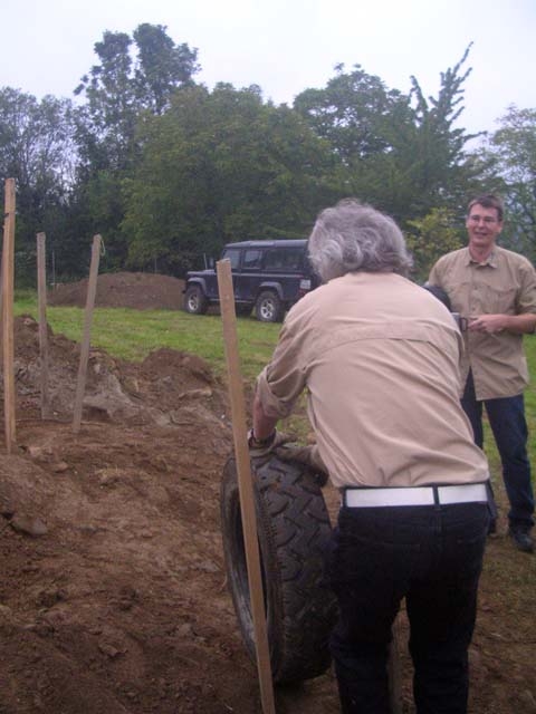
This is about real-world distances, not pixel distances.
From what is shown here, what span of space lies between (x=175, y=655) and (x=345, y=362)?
5.19ft

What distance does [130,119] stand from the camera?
42.7 metres

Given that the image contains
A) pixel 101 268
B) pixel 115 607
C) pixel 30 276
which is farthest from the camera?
pixel 101 268

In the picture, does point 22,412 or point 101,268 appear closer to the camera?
point 22,412

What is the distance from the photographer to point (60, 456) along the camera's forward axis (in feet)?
17.7

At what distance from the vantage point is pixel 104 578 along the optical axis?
3826 mm

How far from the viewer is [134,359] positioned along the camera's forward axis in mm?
10070

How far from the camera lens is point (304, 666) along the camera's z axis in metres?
2.91

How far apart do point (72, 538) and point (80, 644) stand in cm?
120

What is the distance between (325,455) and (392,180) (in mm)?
26086

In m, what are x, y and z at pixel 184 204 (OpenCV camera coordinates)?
(-3.24, -5.94, 31.27)

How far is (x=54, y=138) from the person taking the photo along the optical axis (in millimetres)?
43062

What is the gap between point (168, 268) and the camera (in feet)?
114

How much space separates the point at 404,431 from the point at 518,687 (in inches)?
67.5

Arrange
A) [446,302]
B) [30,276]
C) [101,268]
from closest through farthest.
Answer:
[446,302], [30,276], [101,268]

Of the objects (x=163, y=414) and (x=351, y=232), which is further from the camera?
(x=163, y=414)

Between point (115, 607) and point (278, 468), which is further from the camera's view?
point (115, 607)

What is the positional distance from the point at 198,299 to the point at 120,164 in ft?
73.6

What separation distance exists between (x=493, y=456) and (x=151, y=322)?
9.54 metres

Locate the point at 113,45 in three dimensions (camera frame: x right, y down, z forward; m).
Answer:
(-9.50, -19.18, 49.28)

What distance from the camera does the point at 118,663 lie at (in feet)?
10.2

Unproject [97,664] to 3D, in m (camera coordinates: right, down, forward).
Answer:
(-0.65, 1.18, 3.08)

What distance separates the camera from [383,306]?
2.40m
